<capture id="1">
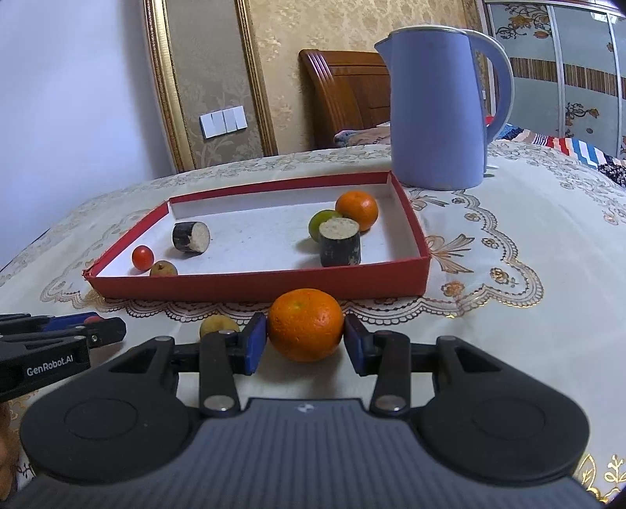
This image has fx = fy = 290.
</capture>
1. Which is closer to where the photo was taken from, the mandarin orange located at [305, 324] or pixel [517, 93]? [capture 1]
mandarin orange located at [305, 324]
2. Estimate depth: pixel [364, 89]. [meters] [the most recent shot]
1.265
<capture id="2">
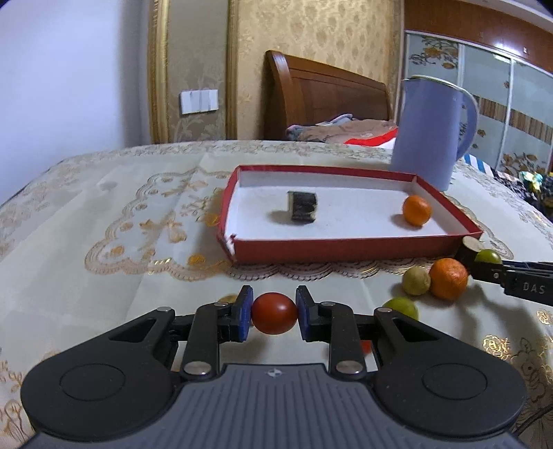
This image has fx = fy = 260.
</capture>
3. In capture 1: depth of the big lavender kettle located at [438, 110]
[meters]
0.328
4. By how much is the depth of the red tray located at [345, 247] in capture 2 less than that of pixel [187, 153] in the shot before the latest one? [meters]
0.709
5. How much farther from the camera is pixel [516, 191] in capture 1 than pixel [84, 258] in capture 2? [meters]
0.097
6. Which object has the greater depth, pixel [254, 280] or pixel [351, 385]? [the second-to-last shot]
pixel [254, 280]
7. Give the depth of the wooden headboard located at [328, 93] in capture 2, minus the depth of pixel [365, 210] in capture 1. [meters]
1.214
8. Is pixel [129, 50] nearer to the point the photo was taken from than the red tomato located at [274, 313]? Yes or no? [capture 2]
No
